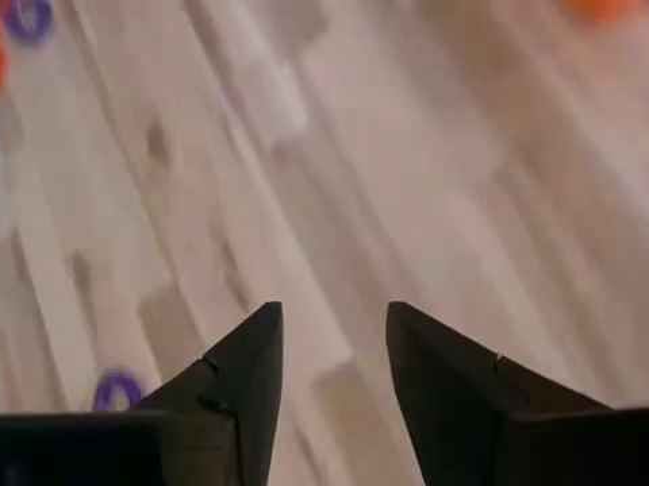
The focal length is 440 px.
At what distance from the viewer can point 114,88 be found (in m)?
0.343

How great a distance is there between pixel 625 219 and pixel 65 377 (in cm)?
38.2

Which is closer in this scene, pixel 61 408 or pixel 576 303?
pixel 576 303

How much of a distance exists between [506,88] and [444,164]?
54 mm

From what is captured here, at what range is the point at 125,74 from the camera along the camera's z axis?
13.42 inches

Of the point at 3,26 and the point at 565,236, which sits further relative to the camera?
the point at 3,26

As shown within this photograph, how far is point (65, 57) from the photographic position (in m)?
0.365

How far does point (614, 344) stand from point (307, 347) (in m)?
0.161

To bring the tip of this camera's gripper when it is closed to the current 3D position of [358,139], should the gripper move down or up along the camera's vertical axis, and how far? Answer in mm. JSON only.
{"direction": "up", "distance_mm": 83}

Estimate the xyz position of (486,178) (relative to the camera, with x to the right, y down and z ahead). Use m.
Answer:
(0.089, -0.036, 0.249)

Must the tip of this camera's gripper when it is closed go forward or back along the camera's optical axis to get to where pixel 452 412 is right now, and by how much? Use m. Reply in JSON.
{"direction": "back", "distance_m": 0.036}

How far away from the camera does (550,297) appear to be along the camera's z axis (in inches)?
9.23

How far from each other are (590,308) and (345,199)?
142 millimetres

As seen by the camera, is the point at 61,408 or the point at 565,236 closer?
the point at 565,236

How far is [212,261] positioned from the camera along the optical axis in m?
0.296

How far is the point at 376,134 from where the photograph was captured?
269 millimetres

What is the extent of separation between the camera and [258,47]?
0.304 metres

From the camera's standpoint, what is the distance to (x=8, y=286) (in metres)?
0.356

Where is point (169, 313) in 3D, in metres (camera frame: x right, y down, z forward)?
(-0.109, 0.050, 0.303)

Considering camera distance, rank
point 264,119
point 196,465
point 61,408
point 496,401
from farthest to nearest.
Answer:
point 61,408
point 264,119
point 496,401
point 196,465

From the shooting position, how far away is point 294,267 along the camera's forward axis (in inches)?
10.91

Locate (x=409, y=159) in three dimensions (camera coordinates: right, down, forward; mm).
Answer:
(49, -49, 262)

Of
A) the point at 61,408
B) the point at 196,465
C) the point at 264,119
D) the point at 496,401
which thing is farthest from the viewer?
the point at 61,408

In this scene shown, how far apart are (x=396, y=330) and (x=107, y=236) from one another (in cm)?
29.6

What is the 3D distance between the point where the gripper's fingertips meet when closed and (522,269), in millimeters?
165

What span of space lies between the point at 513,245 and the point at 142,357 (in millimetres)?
253

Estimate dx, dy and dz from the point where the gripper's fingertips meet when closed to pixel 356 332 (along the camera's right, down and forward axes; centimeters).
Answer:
(1.4, 3.4, 15.1)
